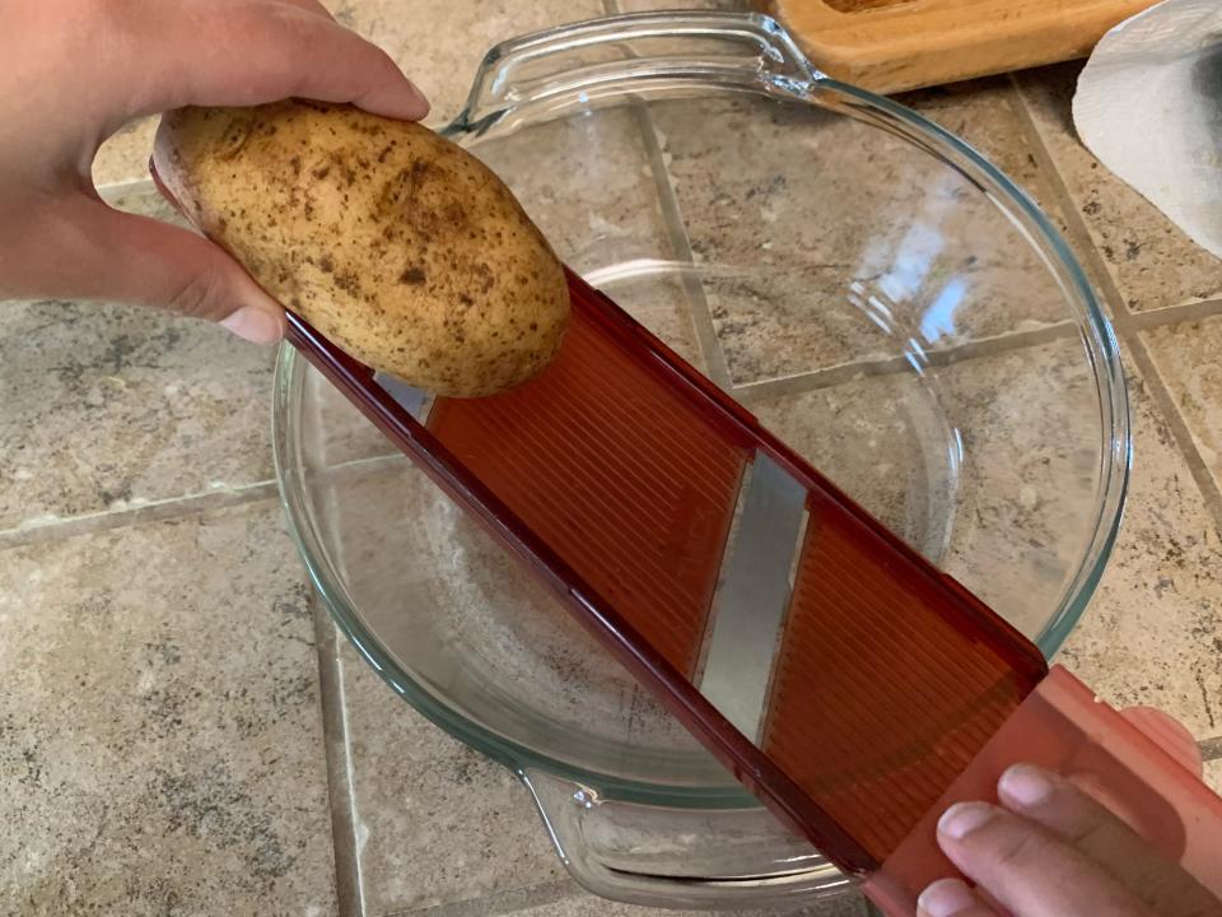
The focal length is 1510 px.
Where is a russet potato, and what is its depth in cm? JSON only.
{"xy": [376, 238], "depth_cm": 39.6}
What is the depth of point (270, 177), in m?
0.392
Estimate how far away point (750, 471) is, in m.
0.461
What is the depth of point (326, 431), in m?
0.484
